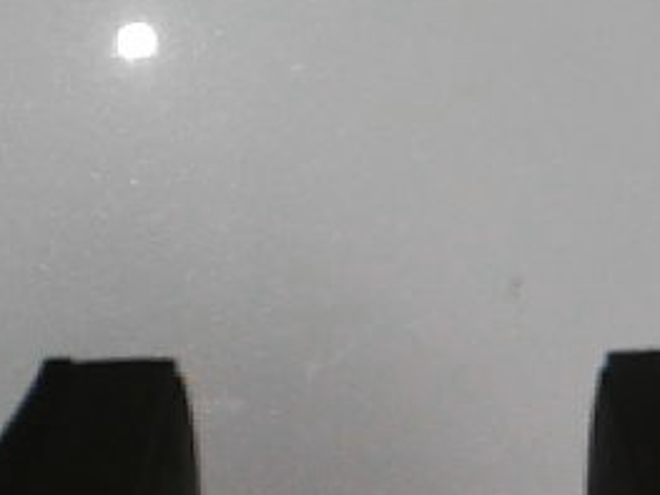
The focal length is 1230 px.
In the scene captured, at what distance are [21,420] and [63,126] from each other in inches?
10.51

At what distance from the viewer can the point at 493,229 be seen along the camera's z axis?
34.9cm

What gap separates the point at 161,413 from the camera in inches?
4.04

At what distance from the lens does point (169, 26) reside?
0.374 metres

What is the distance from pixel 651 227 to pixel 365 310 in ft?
0.281

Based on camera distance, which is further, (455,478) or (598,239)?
(598,239)

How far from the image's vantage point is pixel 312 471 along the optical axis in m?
0.322

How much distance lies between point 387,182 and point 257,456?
0.085 meters

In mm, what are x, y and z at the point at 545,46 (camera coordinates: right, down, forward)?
(66, -62, 374)

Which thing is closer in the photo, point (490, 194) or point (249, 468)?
point (249, 468)

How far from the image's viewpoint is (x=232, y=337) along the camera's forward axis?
335mm

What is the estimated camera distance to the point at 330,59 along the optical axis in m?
0.371

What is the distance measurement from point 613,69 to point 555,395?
10.5 centimetres

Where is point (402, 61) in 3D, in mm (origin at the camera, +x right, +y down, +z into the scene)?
(22, -56, 371)

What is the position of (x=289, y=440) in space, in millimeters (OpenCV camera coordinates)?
(-10, 49, 325)

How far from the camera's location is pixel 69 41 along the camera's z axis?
0.371 meters

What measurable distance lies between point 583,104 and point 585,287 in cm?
5.9

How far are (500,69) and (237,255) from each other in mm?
99

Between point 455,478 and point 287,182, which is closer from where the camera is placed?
point 455,478

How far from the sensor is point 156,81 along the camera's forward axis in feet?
1.200

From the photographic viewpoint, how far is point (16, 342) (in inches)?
13.11
